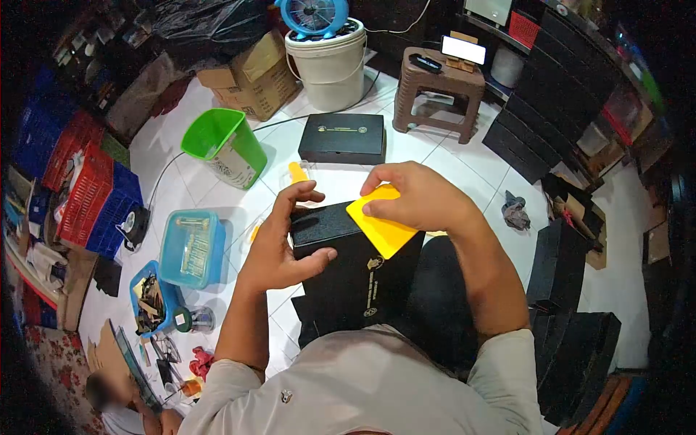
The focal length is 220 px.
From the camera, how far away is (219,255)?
0.693 meters

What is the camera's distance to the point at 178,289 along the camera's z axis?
0.698 meters

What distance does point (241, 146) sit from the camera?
66.5 cm

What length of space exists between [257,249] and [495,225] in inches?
30.40

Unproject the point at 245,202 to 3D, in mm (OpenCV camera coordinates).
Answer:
(-374, -84, 788)

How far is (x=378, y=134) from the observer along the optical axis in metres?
0.755

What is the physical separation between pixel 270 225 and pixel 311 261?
0.221ft

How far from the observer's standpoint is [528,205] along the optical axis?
67.0 cm

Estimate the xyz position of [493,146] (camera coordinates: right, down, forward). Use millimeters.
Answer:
(618, -326, 733)

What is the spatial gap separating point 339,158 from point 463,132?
51.7 centimetres

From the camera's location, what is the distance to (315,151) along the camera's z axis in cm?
77.8

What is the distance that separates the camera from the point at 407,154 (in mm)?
791

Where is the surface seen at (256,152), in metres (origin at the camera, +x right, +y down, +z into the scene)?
(-0.328, -0.271, 0.765)

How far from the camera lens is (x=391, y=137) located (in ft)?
2.679

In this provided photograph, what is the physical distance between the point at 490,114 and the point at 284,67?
99.5cm

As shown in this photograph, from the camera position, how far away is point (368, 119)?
0.775 metres

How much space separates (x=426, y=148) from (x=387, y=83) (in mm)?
454
